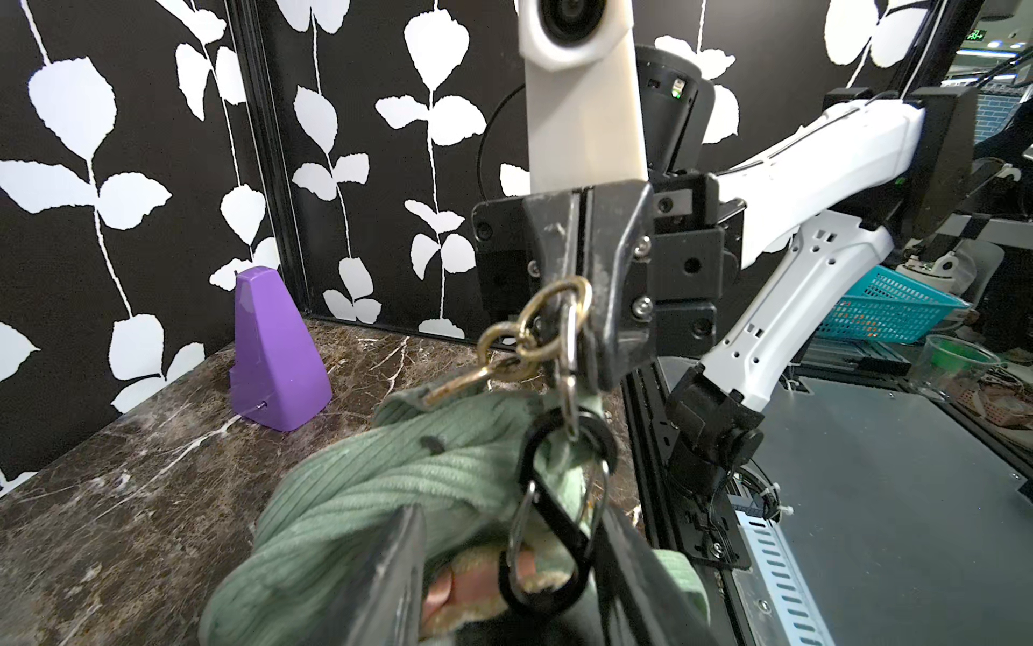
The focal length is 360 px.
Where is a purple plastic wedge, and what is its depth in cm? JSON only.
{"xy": [277, 373], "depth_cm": 47.0}
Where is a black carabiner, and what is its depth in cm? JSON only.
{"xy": [568, 530], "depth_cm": 8.2}
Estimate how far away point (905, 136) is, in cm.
26.7
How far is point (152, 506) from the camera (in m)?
0.397
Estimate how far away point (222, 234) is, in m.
0.636
